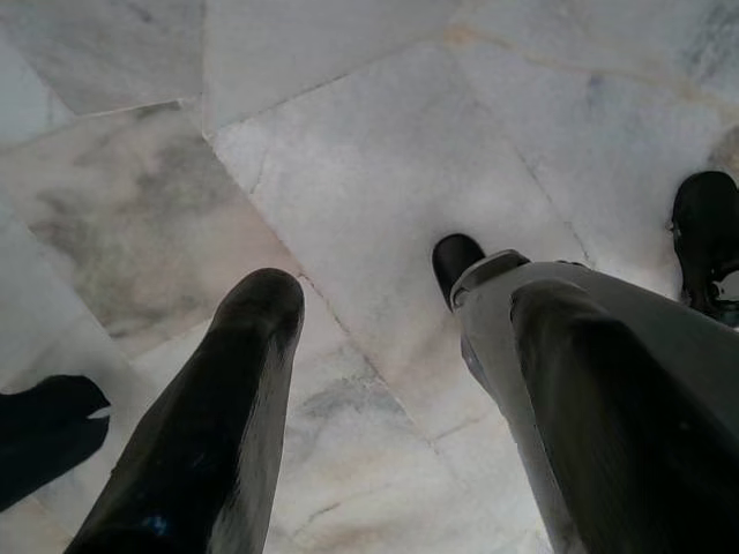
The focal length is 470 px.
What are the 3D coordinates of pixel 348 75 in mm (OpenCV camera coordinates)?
(-33, -248, 579)

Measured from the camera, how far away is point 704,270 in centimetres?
54.9

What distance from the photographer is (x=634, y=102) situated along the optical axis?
1.831 ft

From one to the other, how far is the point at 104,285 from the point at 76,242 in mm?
69

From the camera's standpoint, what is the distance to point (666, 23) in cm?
54.1

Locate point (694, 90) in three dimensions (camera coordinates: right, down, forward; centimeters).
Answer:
(37.7, -21.8, 55.0)

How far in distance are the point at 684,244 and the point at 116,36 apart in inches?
29.73

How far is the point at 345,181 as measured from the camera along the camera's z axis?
0.60 m

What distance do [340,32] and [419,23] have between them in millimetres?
97

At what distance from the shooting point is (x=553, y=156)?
576 mm

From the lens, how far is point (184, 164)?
612 mm

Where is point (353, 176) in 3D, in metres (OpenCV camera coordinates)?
(-0.027, -0.126, 0.598)

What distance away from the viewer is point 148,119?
606 millimetres

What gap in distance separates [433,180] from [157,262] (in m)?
0.39

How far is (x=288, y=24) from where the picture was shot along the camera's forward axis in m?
0.57

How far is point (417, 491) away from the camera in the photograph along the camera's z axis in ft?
2.15

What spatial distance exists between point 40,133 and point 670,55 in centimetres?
80.3

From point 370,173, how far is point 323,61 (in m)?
0.15
